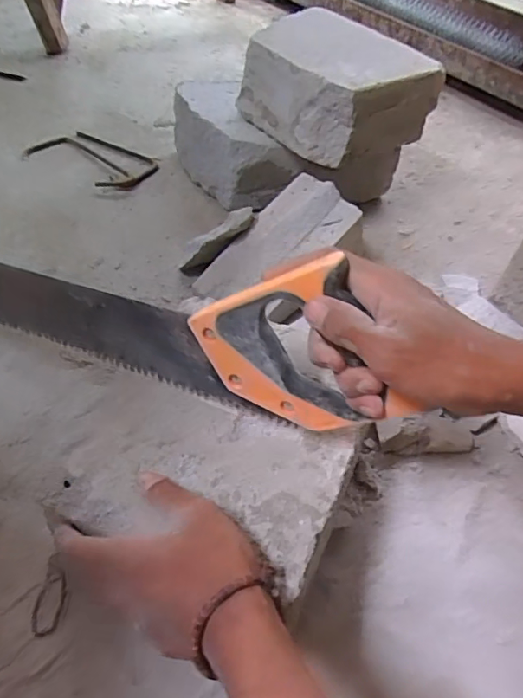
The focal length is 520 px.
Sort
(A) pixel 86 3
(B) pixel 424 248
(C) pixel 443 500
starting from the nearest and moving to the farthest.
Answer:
(C) pixel 443 500, (B) pixel 424 248, (A) pixel 86 3

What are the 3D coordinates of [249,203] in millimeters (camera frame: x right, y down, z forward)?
(-17, -206, 732)

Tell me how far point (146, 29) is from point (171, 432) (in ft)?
3.807

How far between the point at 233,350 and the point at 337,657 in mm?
246

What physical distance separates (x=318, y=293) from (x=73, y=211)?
53.9 cm

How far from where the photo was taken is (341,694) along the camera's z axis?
376 mm

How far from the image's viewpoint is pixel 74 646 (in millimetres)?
377

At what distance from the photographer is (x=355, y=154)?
64.9 centimetres

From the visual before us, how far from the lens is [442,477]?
0.495m

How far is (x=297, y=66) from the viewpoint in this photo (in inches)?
23.54

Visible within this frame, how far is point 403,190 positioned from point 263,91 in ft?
0.955

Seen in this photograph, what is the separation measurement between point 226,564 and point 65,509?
136mm

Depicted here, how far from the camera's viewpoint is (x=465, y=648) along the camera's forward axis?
1.314 feet

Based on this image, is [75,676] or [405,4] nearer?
[75,676]

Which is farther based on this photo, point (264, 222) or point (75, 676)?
point (264, 222)

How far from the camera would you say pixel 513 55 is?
1.004m

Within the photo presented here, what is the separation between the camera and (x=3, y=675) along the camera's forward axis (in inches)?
14.32

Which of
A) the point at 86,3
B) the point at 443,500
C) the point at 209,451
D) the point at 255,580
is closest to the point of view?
the point at 255,580

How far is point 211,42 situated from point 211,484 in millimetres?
1164

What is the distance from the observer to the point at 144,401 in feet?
1.339

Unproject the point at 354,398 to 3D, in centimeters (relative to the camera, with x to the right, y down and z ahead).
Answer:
(5.9, 3.2, 32.9)

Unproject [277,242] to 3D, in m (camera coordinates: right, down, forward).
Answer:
(0.019, -0.123, 0.599)

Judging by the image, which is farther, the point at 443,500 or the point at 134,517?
the point at 443,500
